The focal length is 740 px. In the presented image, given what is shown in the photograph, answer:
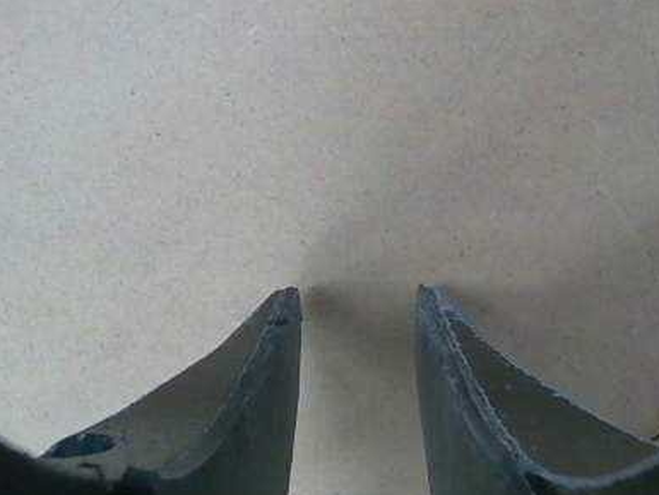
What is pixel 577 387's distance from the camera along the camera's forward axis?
0.15 metres

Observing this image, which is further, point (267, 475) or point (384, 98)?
point (384, 98)

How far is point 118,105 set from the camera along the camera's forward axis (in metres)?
0.16

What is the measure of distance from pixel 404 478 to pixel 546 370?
38mm

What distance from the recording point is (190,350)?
0.537 ft

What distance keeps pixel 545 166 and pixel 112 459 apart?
102 mm

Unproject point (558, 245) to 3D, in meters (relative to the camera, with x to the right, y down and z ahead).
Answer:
(0.046, 0.000, 0.145)

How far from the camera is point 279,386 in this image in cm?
11.0

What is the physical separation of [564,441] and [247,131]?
0.323ft

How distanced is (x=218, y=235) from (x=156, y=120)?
0.03 metres

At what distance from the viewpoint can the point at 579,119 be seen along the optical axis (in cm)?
14.0

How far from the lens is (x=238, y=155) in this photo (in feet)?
0.51

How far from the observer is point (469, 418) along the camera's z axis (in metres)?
0.08

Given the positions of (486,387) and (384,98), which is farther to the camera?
(384,98)

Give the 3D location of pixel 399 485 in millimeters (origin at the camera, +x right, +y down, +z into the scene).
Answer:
(15, 51, 160)

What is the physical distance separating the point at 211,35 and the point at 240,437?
0.10m

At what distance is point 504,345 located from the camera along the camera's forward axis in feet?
0.49

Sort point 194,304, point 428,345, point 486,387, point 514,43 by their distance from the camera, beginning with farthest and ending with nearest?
point 194,304 > point 514,43 > point 428,345 > point 486,387

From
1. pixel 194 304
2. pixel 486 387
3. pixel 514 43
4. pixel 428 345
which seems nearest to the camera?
pixel 486 387

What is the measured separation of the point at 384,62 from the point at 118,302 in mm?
78

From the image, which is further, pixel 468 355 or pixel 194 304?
pixel 194 304

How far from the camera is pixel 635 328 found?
144 mm

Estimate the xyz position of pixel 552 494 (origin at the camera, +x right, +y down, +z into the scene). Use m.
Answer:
(0.013, 0.014, 0.043)
